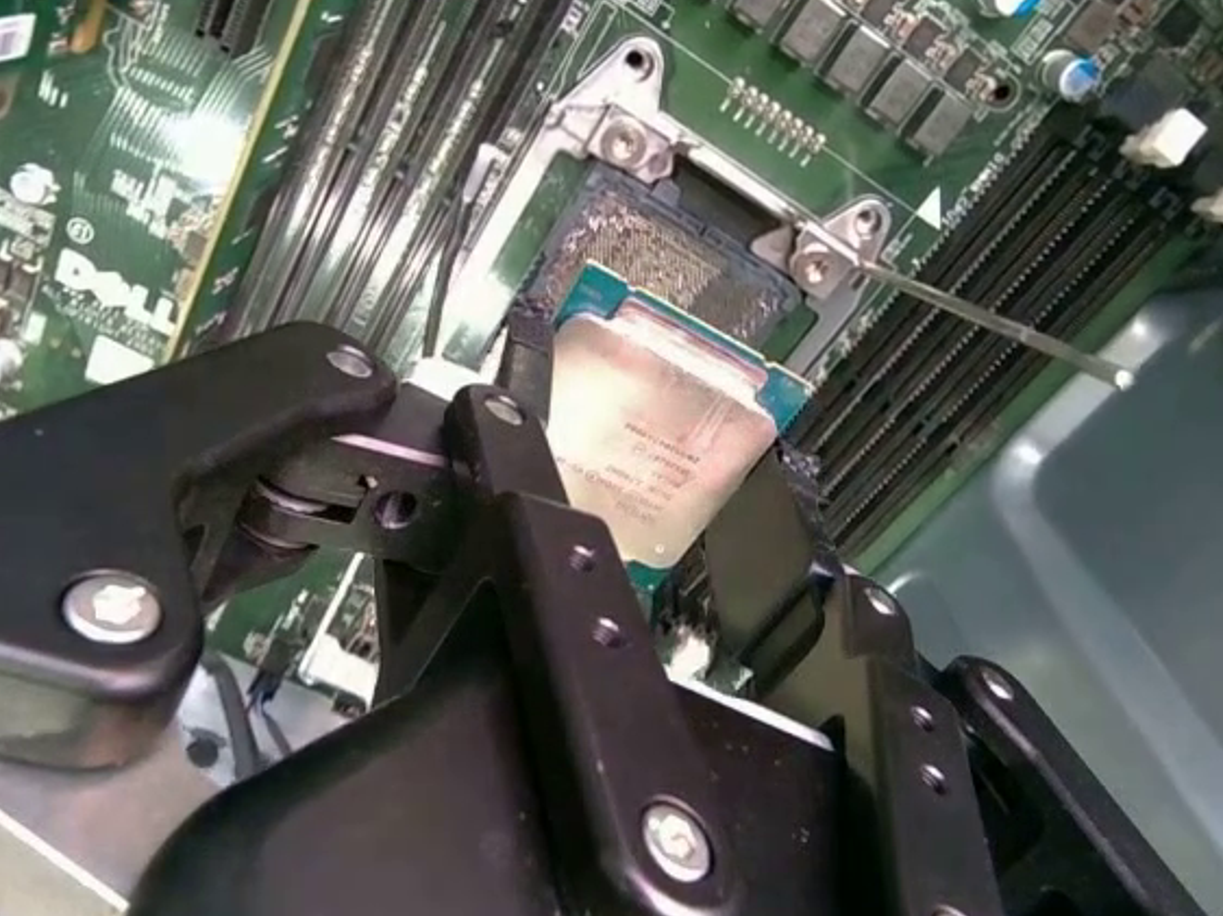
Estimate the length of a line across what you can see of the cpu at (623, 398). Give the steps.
Real span ≈ 4.2 cm
Endpoints: (553, 340), (734, 491)
Span in the image = √((734 − 553)² + (491 − 340)²) = 236 px
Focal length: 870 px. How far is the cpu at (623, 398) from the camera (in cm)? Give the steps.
Distance = focal length × real span / span in the image = 870 × 4.2 / 236 = 15.5 cm
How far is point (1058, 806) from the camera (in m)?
0.097
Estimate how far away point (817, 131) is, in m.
0.166
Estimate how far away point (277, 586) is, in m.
0.232
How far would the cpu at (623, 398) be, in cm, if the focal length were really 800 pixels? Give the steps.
Distance = focal length × real span / span in the image = 800 × 4.2 / 236 = 14.2 cm
